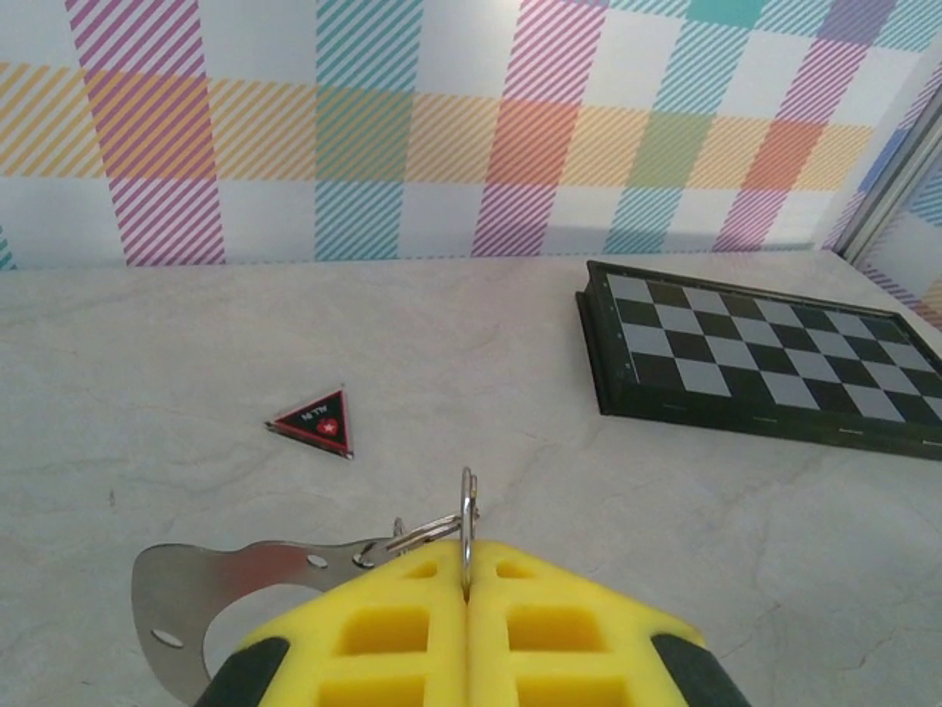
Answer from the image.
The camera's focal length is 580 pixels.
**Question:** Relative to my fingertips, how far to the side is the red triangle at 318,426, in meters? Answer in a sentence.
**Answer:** To be in line with the red triangle at 318,426, the fingertips should slide 0.104 meters left.

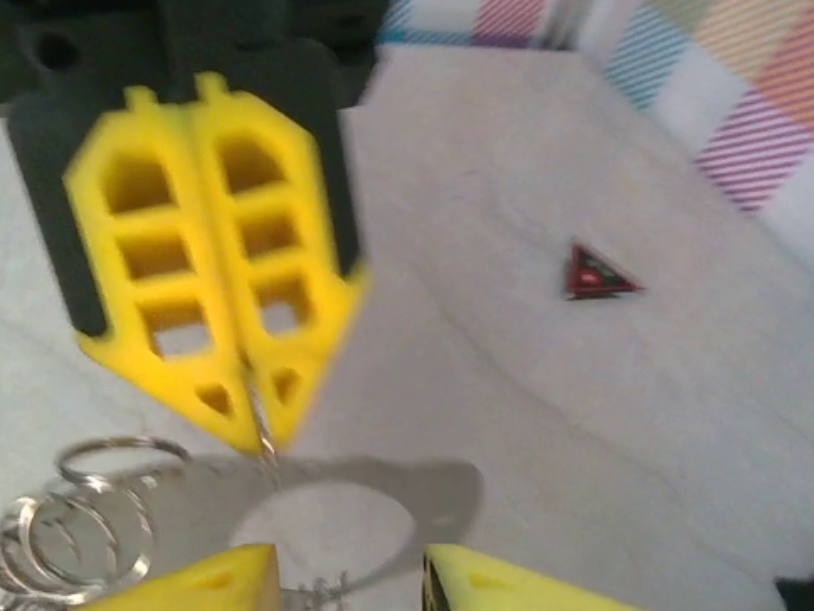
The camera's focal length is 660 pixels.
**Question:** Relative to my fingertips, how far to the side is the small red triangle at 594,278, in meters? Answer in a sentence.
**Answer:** To be in line with the small red triangle at 594,278, the fingertips should slide 0.182 meters right.

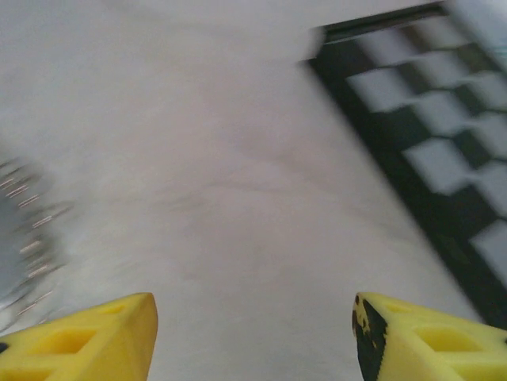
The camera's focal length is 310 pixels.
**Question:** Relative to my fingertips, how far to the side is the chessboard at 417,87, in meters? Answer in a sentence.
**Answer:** To be in line with the chessboard at 417,87, the fingertips should slide 0.146 meters right.

